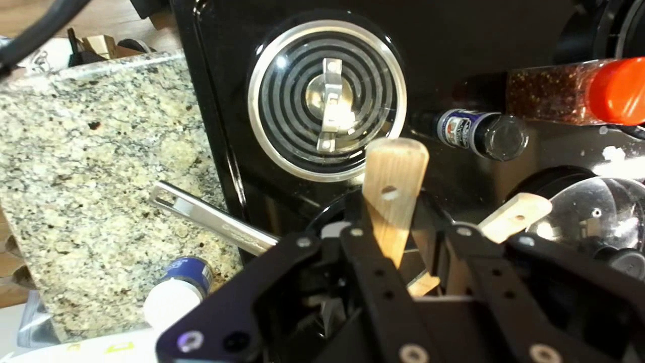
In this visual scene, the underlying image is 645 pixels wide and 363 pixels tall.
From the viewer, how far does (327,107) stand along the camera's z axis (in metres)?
0.38

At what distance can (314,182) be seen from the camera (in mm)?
455

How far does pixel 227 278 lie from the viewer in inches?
20.78

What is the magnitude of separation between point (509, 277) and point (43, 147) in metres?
0.53

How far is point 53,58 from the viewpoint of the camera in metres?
0.75

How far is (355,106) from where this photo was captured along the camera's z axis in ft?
1.39

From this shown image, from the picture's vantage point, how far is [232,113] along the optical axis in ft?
1.38

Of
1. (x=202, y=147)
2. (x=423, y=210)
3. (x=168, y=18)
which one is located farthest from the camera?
(x=168, y=18)

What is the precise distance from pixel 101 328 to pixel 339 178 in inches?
15.74

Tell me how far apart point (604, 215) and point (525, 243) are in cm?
47.1

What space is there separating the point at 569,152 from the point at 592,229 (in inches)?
4.16

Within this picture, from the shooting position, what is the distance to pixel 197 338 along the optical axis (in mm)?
81

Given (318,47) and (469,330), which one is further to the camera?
(318,47)

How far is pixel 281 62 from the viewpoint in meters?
0.40

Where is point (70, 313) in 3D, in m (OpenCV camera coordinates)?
(-0.351, 0.181, 0.511)

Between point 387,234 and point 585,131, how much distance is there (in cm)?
46.3

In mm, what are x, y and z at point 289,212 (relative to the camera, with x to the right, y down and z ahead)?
(-44, 38, 461)

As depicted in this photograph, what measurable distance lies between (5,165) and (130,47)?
737 mm

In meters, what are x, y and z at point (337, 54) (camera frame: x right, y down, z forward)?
(0.013, -0.140, 0.404)

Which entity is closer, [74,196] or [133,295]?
[74,196]

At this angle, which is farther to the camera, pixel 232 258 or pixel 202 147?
pixel 232 258

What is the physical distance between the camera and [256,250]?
33.9 cm

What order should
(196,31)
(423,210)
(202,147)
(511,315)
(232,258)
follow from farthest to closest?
(232,258) > (202,147) > (196,31) > (423,210) > (511,315)
